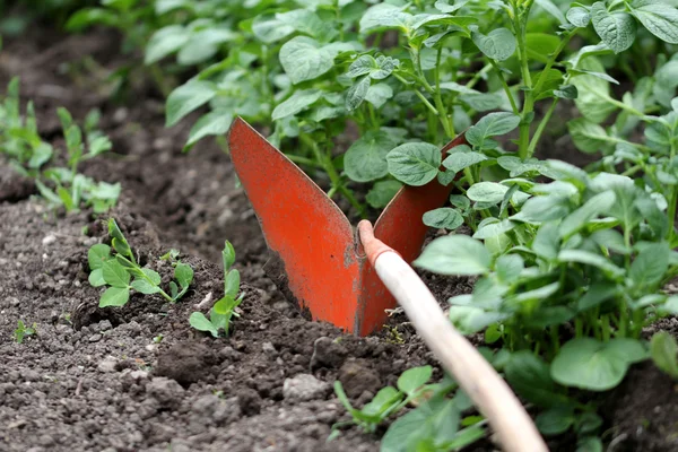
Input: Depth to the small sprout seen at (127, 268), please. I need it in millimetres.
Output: Depth: 1068 mm.
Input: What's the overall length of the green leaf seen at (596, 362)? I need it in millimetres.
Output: Looks like 66 mm.
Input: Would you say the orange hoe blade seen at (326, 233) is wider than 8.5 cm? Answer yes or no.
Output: Yes
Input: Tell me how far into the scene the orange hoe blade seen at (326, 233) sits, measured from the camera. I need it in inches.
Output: 43.0 in.
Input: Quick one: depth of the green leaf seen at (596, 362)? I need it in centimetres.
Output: The depth is 86.6 cm.
